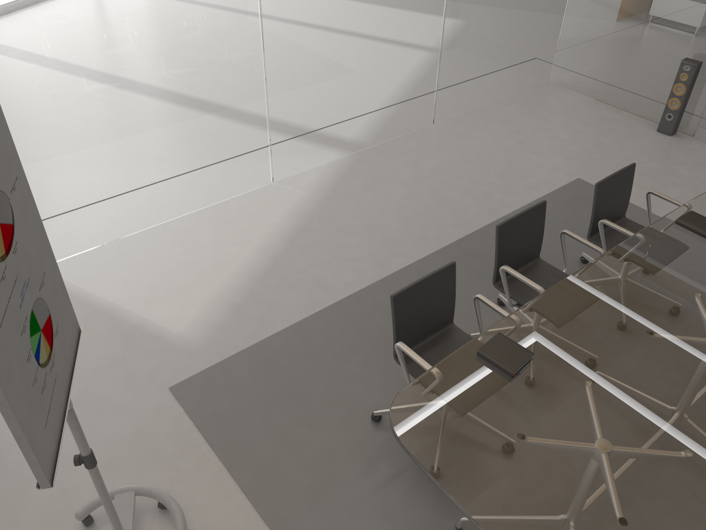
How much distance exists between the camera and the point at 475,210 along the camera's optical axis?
4.84 metres

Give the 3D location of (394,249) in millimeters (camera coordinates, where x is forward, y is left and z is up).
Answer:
(4422, -302, 112)

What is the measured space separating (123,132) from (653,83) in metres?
5.00

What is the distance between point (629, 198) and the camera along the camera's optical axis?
3.94 metres

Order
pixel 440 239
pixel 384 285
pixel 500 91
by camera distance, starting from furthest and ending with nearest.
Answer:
pixel 500 91 → pixel 440 239 → pixel 384 285

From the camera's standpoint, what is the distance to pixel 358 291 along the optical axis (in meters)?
4.04

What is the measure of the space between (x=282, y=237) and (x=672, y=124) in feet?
13.2

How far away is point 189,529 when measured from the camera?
2.74 meters

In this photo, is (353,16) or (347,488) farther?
(353,16)

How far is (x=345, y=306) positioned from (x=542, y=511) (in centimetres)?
206

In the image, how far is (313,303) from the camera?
3.94 meters

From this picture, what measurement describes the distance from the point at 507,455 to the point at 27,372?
161 centimetres

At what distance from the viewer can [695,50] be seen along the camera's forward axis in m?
5.63

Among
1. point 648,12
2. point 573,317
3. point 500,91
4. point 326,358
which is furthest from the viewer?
point 500,91

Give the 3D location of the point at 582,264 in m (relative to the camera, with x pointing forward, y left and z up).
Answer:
(4.31, -1.62, 0.00)

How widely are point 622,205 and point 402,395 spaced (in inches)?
91.0

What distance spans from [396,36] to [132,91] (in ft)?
7.57

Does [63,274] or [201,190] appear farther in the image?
[201,190]

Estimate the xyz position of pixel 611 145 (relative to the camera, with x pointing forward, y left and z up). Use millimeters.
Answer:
(5774, -2445, 1130)

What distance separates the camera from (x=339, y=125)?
17.3 ft

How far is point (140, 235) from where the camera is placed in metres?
4.50

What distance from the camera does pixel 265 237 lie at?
4509mm

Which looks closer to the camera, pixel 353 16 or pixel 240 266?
pixel 240 266
